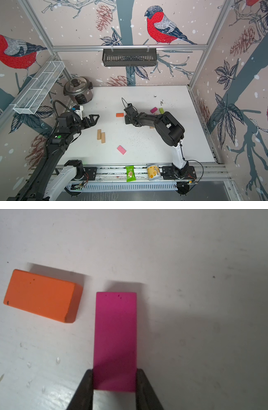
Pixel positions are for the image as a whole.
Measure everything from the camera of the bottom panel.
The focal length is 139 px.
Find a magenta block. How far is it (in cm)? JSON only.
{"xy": [115, 338], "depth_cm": 9.1}
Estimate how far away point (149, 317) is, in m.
0.11
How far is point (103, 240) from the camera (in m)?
0.12
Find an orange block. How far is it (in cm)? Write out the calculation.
Location: (43, 296)
Endpoints: (8, 285), (79, 305)
Size in pixels = √((79 − 8)² + (305 − 285)²) = 74 px
True size ≈ 6.1 cm
Distance = focal length × true size / size in pixels = 139 × 6.1 / 74 = 11.5 cm
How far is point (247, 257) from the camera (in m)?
0.10
